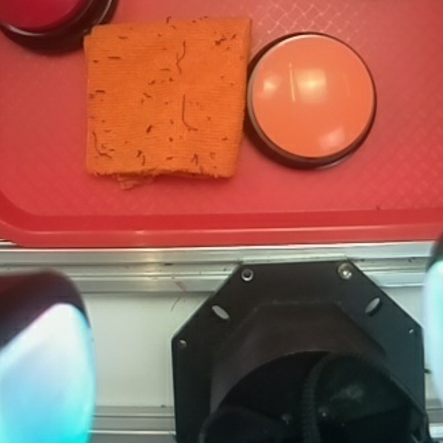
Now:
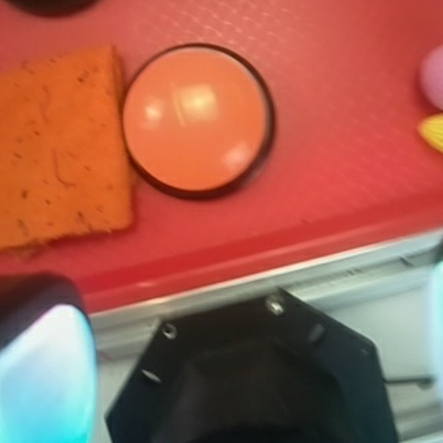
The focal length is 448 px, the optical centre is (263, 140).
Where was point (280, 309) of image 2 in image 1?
[349, 277]
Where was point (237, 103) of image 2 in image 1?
[348, 91]
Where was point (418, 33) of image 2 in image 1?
out of view
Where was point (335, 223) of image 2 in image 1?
[406, 215]
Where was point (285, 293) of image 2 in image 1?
[353, 265]
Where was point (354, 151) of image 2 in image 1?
[434, 156]
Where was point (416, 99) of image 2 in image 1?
out of view
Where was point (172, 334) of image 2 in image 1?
[249, 278]
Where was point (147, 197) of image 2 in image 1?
[248, 157]
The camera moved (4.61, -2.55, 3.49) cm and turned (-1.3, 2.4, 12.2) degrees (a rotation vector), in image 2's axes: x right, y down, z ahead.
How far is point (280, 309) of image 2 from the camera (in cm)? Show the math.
Match in image 1: (349, 277)
Lens distortion: small
Corrected for the turn = (349, 277) rotated by (1.3, -2.4, -12.2) degrees = (355, 246)
Disparity in x = 355 − 280 = 75 px
Pixels from centre = 355 − 263 = 92 px
Depth = (focal length × move right − pixels from centre × move ahead) / disparity = (448 × 4.61 − 92 × 3.49) / 75 = (2065.28 − 321.08) / 75 = 1744.2 / 75 = 23.3 cm
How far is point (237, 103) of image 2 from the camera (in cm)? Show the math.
Match in image 1: (348, 91)
Lens distortion: small
Corrected for the turn = (348, 91) rotated by (1.3, -2.4, -12.2) degrees = (316, 66)
Disparity in x = 316 − 237 = 79 px
Pixels from centre = 316 − 263 = 53 px
Depth = (focal length × move right − pixels from centre × move ahead) / disparity = (448 × 4.61 − 53 × 3.49) / 79 = (2065.28 − 184.97) / 79 = 1880.31 / 79 = 23.8 cm
